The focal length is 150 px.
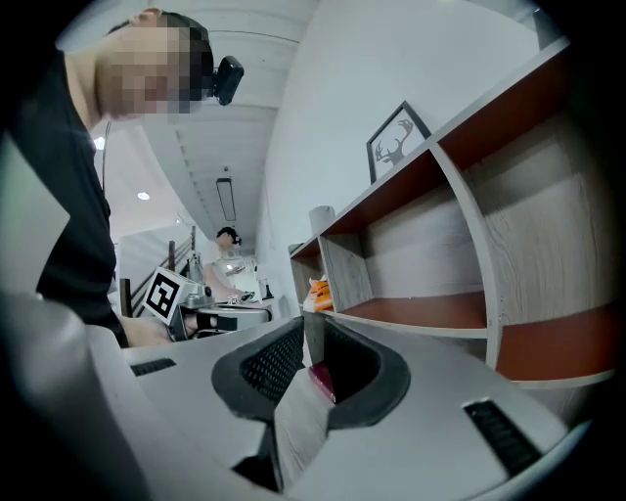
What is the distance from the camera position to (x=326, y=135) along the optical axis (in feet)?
1.694

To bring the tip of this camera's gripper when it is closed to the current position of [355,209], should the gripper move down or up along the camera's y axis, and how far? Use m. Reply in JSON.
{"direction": "up", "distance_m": 0.127}

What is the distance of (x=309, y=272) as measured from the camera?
2.233 ft

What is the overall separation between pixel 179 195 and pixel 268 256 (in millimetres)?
1707

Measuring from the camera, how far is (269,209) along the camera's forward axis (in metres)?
1.789

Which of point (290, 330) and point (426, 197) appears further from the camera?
point (426, 197)

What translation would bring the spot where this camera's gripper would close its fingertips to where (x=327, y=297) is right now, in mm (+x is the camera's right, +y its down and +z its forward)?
(49, 94, 315)

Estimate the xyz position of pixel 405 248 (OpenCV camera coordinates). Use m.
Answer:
(0.208, -0.001, 0.301)

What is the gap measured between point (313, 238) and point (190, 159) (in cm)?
226.3

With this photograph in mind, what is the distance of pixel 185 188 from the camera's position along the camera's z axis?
174.9 centimetres

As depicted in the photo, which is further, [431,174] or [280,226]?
[280,226]

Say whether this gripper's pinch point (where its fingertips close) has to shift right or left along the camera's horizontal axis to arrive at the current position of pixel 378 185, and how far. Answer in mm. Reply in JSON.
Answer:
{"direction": "right", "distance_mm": 105}

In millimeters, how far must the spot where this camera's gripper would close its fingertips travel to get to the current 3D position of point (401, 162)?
211

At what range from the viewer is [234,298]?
116.3cm

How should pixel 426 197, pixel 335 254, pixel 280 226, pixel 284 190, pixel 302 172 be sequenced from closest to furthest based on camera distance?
pixel 426 197
pixel 335 254
pixel 302 172
pixel 284 190
pixel 280 226

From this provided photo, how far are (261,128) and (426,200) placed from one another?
195.9 cm

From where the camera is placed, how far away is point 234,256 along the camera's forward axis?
476.6cm

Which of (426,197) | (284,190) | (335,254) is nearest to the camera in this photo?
(426,197)

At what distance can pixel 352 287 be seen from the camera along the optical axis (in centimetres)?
38.5

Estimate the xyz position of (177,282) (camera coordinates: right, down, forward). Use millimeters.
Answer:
(-188, 47, 160)

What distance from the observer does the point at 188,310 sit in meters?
0.161

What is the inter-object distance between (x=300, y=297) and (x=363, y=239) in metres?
0.383

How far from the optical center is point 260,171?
83.13 inches

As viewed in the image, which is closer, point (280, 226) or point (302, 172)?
point (302, 172)

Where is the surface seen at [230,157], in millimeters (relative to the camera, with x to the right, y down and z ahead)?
(-1135, -1255, 1679)

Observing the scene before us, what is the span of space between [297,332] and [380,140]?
412 millimetres

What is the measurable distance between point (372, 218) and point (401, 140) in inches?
7.30
